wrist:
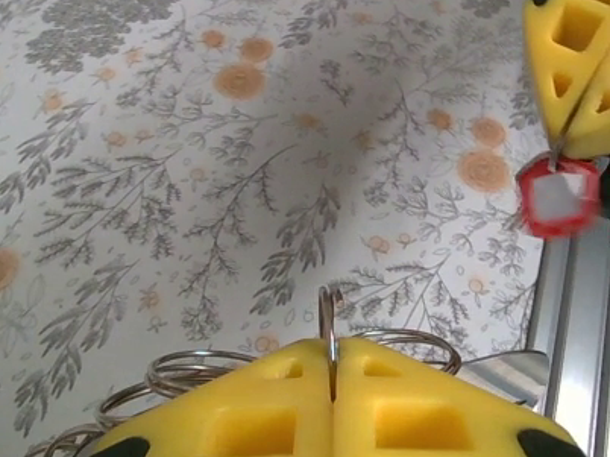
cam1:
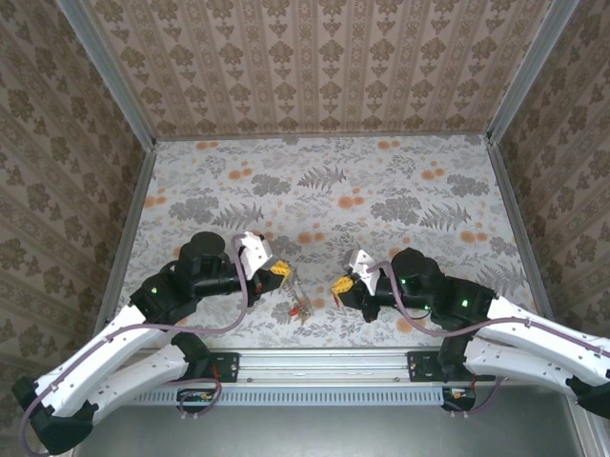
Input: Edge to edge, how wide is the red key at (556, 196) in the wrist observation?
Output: 0.020 m
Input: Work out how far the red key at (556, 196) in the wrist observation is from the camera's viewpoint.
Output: 0.160 m
